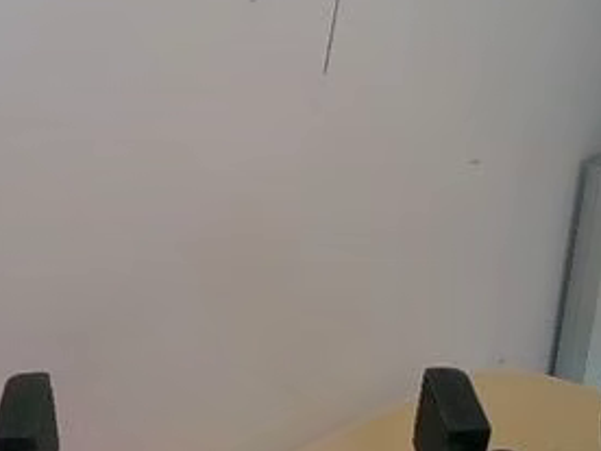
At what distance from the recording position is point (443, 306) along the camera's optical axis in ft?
2.546

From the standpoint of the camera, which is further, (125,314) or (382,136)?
(382,136)

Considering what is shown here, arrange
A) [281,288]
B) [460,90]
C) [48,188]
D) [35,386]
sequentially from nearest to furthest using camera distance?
1. [35,386]
2. [48,188]
3. [281,288]
4. [460,90]

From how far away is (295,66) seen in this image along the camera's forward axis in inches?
22.45

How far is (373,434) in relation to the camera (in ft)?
2.108

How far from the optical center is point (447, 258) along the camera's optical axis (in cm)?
76.7

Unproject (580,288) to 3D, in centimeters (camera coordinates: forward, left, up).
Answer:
(95.9, -30.3, -7.1)

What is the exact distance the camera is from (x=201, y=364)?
537mm

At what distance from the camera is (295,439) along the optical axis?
63.5cm

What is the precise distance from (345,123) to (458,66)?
150mm

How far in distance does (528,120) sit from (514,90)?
4.5cm

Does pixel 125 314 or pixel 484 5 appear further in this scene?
pixel 484 5

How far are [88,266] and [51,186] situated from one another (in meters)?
0.050

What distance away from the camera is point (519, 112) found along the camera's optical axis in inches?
32.23

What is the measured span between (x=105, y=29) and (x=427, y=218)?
1.200ft

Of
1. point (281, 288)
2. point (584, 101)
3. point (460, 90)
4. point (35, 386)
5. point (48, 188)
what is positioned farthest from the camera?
point (584, 101)

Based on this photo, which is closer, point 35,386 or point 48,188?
point 35,386

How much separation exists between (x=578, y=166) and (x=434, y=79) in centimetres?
31.3

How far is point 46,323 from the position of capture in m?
0.430

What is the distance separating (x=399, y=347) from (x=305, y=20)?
29.8 centimetres

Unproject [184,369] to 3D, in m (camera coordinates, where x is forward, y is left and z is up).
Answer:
(0.523, 0.072, -0.089)

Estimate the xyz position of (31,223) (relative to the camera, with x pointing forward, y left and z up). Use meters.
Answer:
(0.415, 0.132, 0.001)

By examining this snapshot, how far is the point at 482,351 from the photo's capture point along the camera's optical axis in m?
0.854
